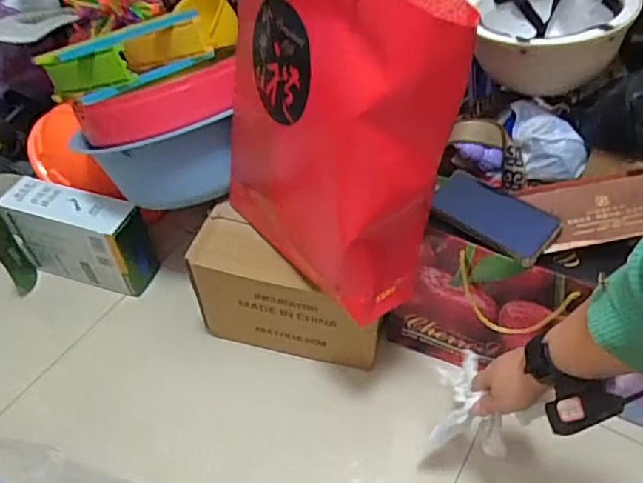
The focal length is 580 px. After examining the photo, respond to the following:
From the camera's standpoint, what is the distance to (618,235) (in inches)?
26.59

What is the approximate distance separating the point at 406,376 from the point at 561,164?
1.293 ft

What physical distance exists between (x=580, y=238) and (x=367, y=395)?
40.8cm

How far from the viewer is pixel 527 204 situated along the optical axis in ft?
2.406

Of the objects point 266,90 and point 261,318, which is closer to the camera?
point 266,90

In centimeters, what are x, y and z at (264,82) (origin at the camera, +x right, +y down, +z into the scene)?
(-5.8, -17.1, 65.3)

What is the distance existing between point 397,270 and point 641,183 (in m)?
0.338

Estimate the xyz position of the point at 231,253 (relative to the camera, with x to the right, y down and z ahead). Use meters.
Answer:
(-0.115, 0.017, 0.794)

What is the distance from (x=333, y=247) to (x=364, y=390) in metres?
0.340

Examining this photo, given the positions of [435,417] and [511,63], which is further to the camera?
[435,417]

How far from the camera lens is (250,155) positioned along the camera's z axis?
768mm

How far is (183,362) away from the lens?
910 millimetres

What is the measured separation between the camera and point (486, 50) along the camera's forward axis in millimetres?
720

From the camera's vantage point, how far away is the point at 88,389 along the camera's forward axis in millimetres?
878

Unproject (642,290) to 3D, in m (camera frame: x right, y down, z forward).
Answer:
(0.223, 0.033, 0.380)

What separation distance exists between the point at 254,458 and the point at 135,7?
2.577 feet

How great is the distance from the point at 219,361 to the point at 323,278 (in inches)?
12.15

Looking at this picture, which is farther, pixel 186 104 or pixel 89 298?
pixel 89 298

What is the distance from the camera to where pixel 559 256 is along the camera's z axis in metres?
0.690

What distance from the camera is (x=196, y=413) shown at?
896mm

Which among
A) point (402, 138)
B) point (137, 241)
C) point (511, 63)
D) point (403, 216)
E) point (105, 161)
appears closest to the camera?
point (402, 138)

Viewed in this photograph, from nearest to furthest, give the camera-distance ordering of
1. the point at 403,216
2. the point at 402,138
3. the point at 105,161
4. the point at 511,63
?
the point at 402,138, the point at 403,216, the point at 511,63, the point at 105,161

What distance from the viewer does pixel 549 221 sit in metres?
0.705
